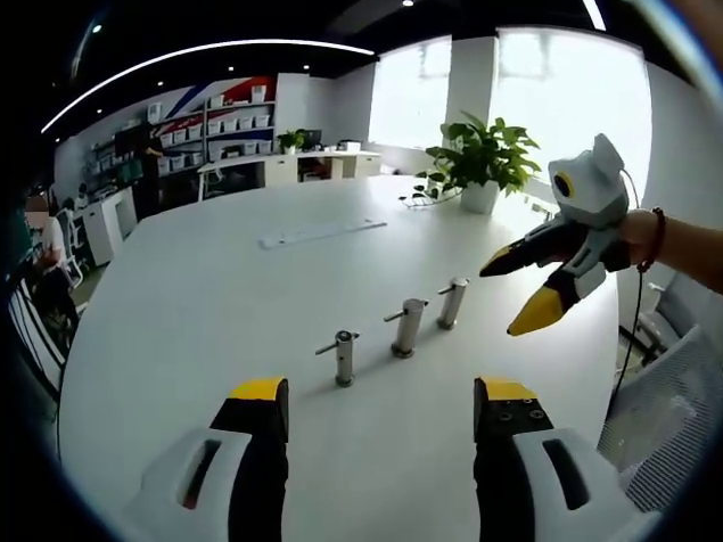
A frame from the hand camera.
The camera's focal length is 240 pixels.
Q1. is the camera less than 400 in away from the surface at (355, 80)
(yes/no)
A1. yes

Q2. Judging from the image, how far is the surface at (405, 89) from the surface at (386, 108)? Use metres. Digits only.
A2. 0.581

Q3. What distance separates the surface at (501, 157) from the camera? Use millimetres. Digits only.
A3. 634

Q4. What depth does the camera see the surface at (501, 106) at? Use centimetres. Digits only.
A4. 186.1

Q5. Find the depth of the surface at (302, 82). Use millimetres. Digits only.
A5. 4189

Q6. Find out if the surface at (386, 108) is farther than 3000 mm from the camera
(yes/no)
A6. yes

